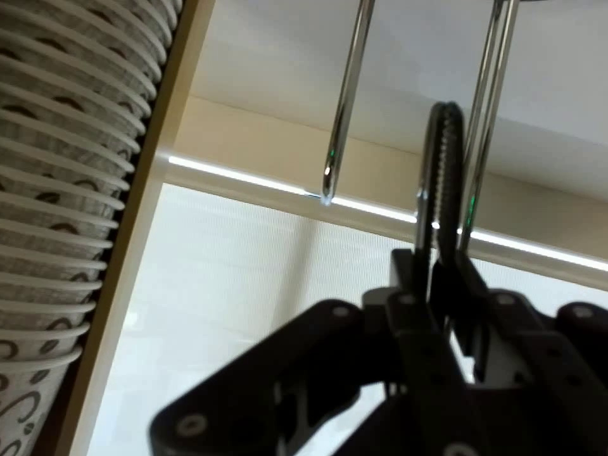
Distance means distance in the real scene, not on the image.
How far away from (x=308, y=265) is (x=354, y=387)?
780mm

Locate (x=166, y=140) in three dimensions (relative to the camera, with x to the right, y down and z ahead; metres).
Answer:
(-0.075, -0.049, 0.264)

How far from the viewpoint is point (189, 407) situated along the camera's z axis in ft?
0.291

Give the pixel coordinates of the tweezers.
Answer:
[450, 158]

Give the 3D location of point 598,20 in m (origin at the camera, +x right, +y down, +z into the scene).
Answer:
(0.237, -0.168, 0.357)

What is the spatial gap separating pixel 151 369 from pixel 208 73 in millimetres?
553

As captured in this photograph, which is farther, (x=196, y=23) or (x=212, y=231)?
(x=212, y=231)

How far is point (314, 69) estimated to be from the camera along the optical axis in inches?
23.37

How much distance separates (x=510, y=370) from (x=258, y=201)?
0.812 meters

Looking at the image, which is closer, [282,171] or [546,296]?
[282,171]

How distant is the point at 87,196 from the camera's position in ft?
0.652

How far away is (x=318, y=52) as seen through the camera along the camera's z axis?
546mm

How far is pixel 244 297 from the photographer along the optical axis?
90.5 cm

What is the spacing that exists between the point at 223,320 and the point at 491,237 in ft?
1.773

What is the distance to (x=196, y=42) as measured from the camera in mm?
272

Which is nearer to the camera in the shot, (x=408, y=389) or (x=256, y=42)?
(x=408, y=389)

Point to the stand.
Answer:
[346,108]

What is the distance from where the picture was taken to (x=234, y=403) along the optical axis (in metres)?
0.089

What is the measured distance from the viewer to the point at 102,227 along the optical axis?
215 millimetres
